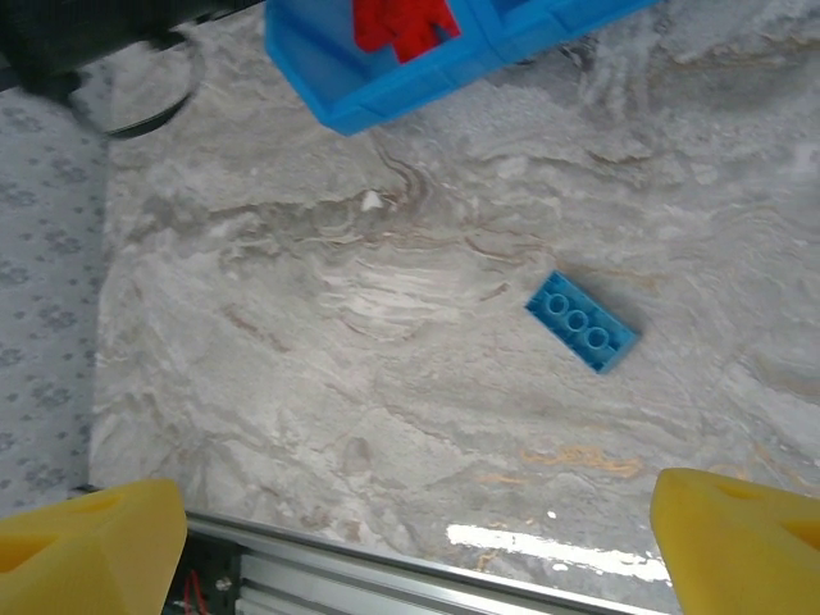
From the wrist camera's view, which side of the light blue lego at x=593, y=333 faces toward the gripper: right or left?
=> left
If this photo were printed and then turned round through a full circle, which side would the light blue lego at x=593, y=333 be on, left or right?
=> right
